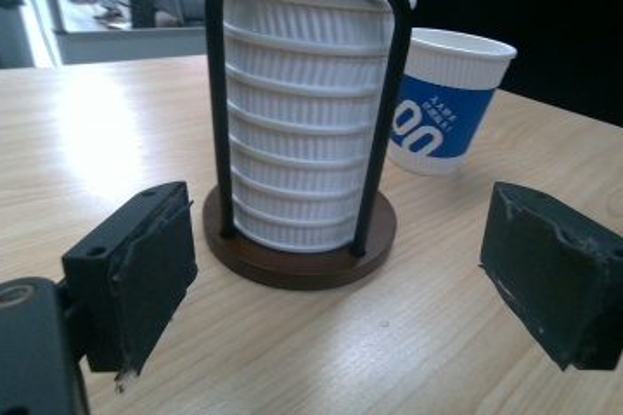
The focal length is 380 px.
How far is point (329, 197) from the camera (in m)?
0.163
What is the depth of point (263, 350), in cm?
14.7
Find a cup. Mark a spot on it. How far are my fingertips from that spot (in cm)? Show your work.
Where the fingertips would meet: pixel (348, 214), depth: about 11.2 cm
Cup: pixel (459, 63), depth: about 22.9 cm
Forward = object depth - fingertip depth = 22.9 - 11.2 = 11.7 cm
Right of the fingertips: about 7.9 cm
Down from the fingertips: about -9.1 cm
Straight-line distance = sqrt(forward^2 + right^2 + down^2) = sqrt(11.7^2 + 7.9^2 + (-9.1)^2) = 16.8 cm
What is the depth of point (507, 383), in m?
0.144
